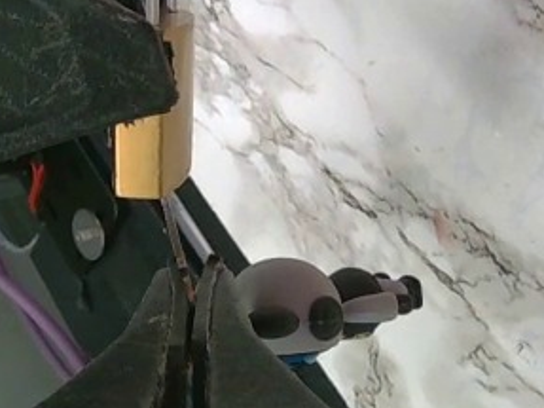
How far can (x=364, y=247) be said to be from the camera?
29.8 centimetres

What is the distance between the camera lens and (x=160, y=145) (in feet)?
0.364

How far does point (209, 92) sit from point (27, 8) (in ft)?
0.804

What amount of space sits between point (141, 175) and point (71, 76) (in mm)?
19

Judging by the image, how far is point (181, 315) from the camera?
113mm

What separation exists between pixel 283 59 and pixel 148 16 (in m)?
0.202

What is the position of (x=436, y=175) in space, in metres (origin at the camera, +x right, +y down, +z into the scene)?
(0.058, -0.010, 0.269)

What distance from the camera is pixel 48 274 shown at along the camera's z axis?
46.8 cm

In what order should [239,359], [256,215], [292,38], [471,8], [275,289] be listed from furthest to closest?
[256,215] → [292,38] → [471,8] → [275,289] → [239,359]

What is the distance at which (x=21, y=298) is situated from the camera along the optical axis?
0.368m

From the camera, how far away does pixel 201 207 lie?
360 mm

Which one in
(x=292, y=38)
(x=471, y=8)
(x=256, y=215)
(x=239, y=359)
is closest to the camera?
(x=239, y=359)

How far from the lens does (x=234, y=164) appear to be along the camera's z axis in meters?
0.339

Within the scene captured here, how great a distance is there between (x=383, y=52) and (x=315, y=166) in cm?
5.7

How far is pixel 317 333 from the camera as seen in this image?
6.20 inches

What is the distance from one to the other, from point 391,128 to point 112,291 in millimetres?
212

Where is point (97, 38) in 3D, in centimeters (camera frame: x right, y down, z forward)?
(-2.4, -2.2, 9.9)

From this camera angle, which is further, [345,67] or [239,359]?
[345,67]

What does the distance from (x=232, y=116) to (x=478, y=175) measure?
0.394 feet

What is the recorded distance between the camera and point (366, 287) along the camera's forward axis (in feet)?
0.556

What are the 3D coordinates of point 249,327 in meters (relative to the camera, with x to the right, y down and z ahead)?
(-0.003, 0.018, 0.109)

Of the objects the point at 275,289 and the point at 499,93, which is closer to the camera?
the point at 275,289
